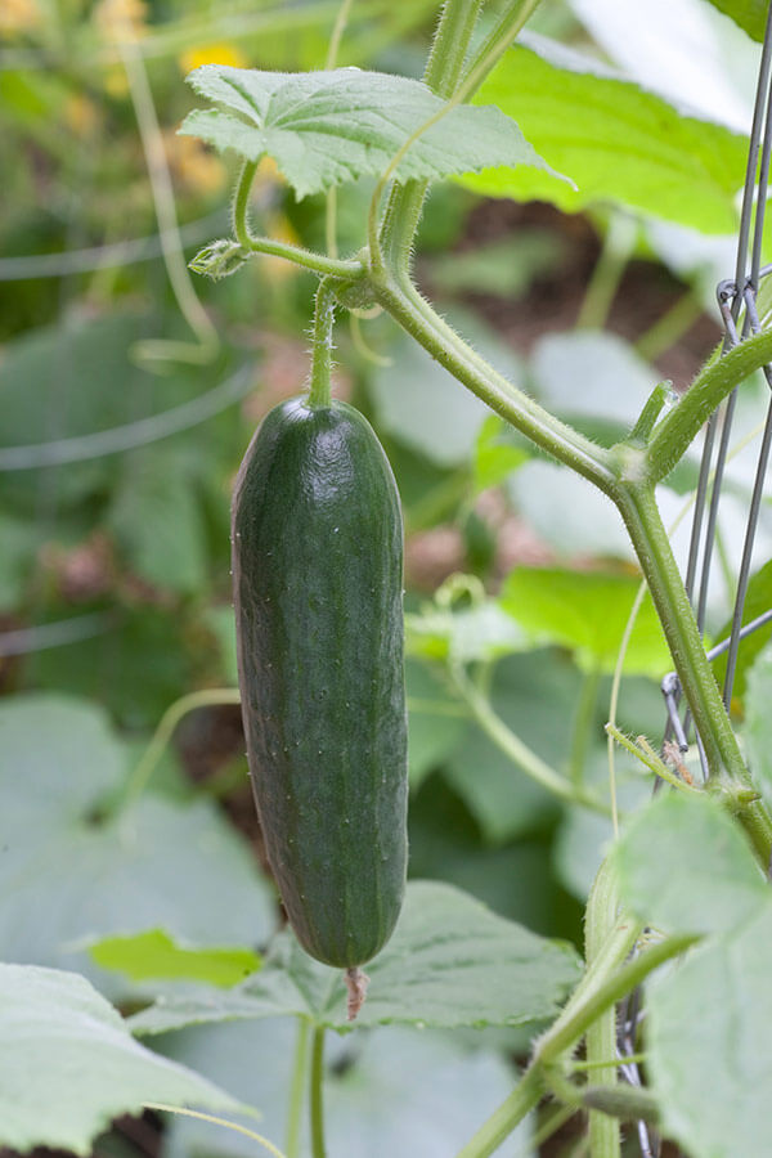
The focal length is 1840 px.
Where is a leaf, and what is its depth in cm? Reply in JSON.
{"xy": [405, 974], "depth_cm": 61.8}
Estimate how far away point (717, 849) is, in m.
0.393
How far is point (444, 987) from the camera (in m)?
0.603
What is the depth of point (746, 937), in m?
0.388
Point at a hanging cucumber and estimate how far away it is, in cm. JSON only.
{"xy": [326, 669], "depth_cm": 50.4}
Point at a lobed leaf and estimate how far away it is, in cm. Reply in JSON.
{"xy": [348, 126], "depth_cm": 45.2}
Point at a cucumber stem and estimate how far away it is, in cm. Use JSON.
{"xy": [322, 344], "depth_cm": 49.3}
